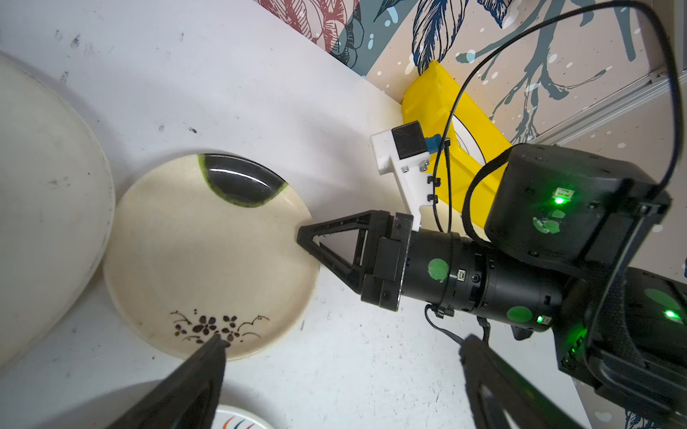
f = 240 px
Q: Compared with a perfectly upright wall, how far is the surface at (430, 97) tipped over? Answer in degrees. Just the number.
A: 13
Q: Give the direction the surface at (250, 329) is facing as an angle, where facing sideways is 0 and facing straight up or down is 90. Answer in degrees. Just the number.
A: 58
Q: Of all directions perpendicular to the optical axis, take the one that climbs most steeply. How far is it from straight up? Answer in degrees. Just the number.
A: 44
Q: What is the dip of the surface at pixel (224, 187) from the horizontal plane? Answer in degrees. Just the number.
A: 28
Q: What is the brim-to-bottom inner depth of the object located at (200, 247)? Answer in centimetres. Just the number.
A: 1.7
